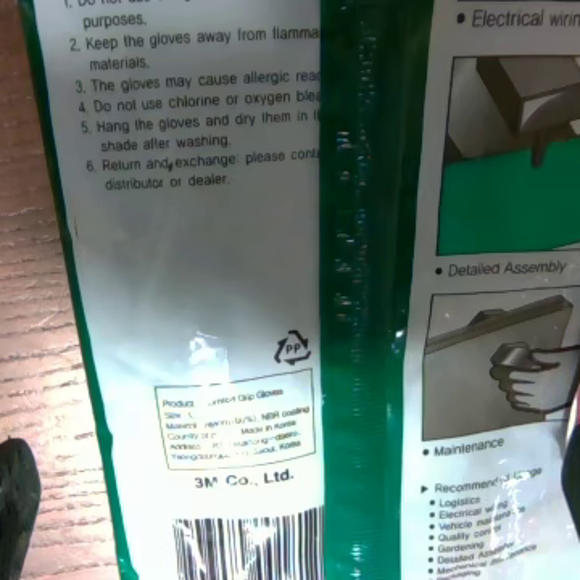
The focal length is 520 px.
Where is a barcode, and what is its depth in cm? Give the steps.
Location: (256, 548)
Endpoints: (176, 543), (321, 543)
Size in pixels = 321 − 176 = 145 px
Actual size ≈ 3.6 cm
Depth = focal length × actual size ÷ size in pixels = 520 × 3.6 ÷ 145 = 12.9 cm
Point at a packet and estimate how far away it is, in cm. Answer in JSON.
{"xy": [178, 81], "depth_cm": 9.2}
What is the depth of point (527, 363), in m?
0.123
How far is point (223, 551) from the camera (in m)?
0.128
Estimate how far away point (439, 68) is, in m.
0.094
